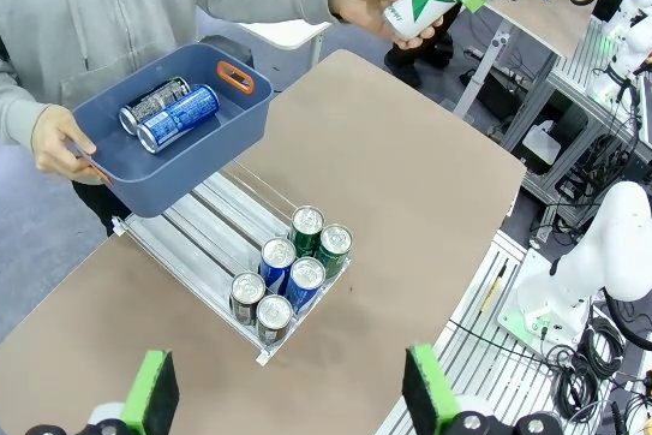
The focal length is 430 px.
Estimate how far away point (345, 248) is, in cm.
66.5
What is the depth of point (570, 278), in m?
0.780
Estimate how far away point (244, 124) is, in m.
0.608
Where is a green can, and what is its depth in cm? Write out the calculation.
Position in the image: (335, 242)
Edge pixels: (318, 247), (347, 255)
Size in pixels = sqrt((347 - 318)^2 + (255 - 247)^2) = 30 px
Real size: about 4.7 cm
Distance from the camera = focal length * real size / size in pixels = 430 * 4.7 / 30 = 67.4 cm
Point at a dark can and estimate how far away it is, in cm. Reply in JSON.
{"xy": [175, 88], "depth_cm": 65.4}
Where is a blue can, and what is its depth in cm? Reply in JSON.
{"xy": [191, 109], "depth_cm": 63.6}
